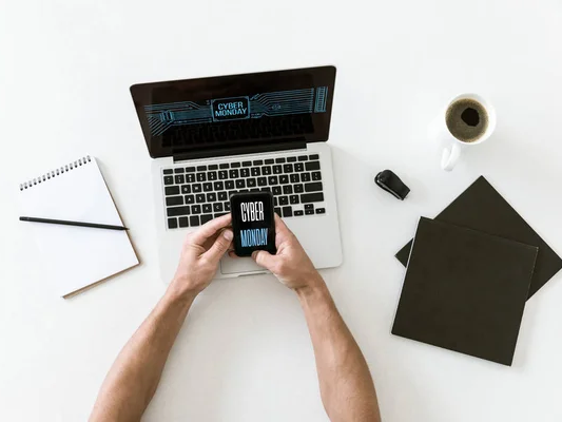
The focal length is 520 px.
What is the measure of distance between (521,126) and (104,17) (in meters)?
0.96

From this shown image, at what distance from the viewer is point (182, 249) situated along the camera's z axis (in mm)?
1044

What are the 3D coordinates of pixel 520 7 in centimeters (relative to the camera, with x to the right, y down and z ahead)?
(53, -45, 116)

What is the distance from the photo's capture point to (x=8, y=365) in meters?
1.07

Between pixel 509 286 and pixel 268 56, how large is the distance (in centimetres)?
71

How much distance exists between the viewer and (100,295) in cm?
108

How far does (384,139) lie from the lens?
3.72 ft

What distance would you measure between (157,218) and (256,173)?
0.23 metres

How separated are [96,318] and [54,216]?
0.78 ft

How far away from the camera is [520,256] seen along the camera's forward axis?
3.51ft

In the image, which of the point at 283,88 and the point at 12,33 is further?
the point at 12,33

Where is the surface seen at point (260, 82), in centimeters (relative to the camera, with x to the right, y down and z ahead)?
(-4, -23, 92)

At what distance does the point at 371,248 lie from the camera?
109cm

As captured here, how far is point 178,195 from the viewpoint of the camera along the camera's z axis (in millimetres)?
1088

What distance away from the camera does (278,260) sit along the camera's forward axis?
1.00 m

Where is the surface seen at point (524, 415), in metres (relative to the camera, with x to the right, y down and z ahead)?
(0.49, 0.41, 1.05)

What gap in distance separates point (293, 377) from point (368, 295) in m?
0.23

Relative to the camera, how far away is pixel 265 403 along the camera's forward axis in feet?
3.43

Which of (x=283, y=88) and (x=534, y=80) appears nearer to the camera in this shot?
(x=283, y=88)

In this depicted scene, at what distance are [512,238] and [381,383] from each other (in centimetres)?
41
